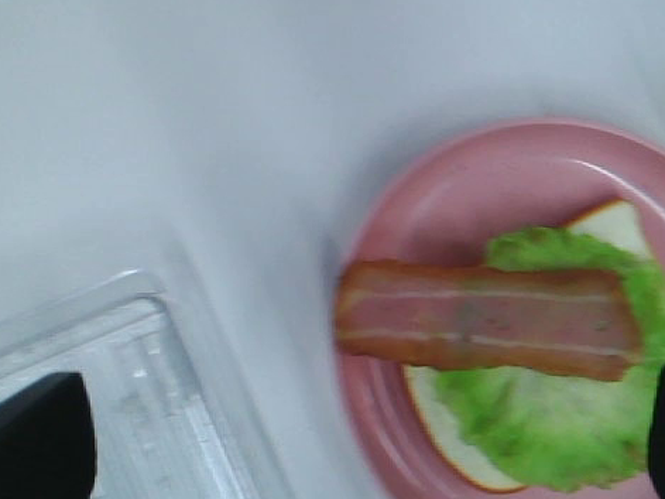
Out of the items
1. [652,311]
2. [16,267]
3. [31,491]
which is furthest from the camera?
[16,267]

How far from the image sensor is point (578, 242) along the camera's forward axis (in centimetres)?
30.6

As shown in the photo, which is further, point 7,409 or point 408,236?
point 408,236

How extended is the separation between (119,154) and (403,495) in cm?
20.3

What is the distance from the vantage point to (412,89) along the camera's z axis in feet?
1.108

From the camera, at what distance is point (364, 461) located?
0.328 metres

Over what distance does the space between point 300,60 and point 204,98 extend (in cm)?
5.0

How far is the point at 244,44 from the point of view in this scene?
337mm

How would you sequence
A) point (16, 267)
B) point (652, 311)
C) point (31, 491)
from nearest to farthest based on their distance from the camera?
point (31, 491) → point (652, 311) → point (16, 267)

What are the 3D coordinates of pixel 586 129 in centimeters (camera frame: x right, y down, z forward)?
(11.3, -5.4, 30.5)

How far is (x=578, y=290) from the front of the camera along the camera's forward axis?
0.300 meters

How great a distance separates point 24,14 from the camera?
336 mm

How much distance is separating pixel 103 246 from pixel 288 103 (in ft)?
0.359

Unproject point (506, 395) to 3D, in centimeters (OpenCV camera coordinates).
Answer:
(7.6, 6.4, 30.5)

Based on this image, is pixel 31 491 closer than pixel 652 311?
Yes

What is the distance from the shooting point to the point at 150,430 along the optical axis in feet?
1.076

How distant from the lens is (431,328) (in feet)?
0.975

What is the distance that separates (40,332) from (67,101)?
108 millimetres

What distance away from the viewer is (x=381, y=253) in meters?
0.323

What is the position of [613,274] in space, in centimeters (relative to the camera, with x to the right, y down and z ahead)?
(12.3, 1.1, 30.1)

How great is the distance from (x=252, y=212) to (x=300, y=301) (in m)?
0.048

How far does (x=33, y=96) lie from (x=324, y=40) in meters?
0.138

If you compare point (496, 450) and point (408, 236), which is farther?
point (408, 236)
